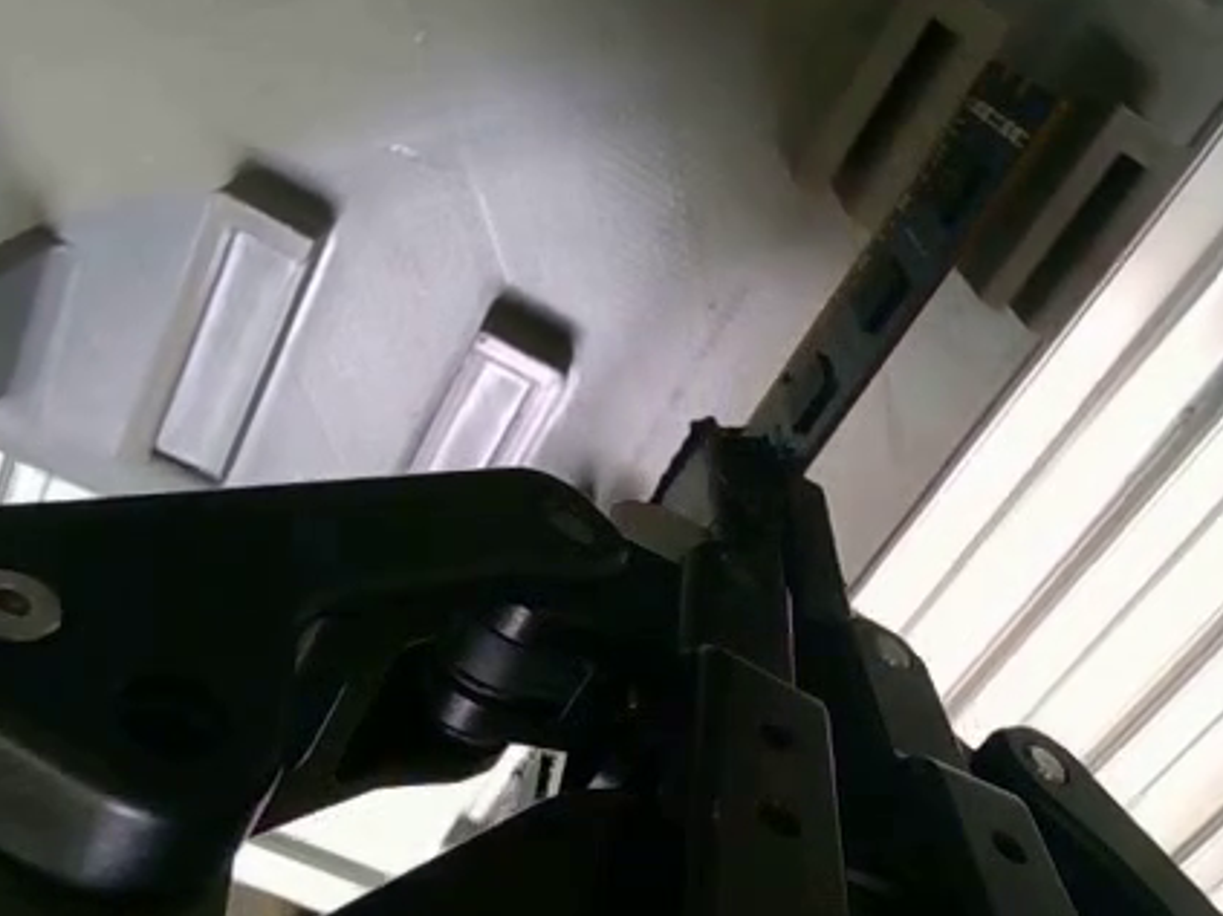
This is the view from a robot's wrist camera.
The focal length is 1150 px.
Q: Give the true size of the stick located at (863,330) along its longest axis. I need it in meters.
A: About 0.056 m, I think.
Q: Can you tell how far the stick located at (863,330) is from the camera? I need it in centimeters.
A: It's roughly 15.4 cm from the lens.
